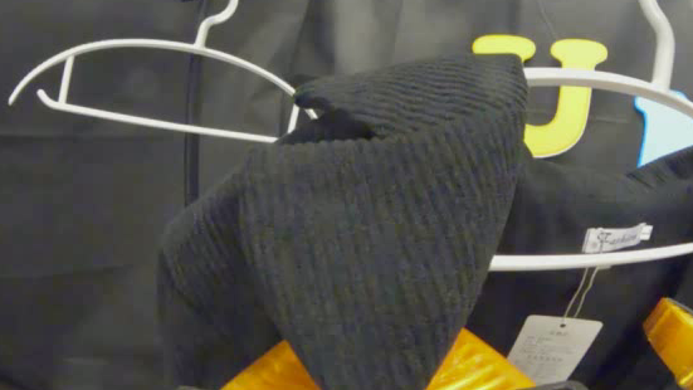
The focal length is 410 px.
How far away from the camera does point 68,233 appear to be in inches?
32.32

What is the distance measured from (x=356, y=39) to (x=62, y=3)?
816 millimetres

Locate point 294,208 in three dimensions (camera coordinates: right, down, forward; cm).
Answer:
(-1.2, 0.4, 9.3)

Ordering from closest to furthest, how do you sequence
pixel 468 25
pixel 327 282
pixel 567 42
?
1. pixel 327 282
2. pixel 567 42
3. pixel 468 25

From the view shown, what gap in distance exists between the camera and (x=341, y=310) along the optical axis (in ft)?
0.274

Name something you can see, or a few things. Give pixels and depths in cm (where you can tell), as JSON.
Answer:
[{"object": "small paper tag", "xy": [555, 347], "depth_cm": 23.1}, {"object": "white hanger", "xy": [640, 88]}]

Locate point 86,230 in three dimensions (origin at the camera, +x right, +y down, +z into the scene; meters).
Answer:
(-0.643, 0.145, 0.855)

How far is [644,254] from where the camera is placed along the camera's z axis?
0.687 feet

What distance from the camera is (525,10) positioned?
0.857 meters

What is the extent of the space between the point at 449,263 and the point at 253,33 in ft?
3.655

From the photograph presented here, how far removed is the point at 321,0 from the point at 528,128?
2.516ft

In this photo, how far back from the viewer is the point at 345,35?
109.1 cm

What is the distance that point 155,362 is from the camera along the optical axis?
3.497 ft

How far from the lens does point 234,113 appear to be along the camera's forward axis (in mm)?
1070

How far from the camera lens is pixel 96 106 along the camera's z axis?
2.555ft

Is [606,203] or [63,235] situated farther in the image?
[63,235]

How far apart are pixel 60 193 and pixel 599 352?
1017mm

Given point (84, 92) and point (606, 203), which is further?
point (84, 92)
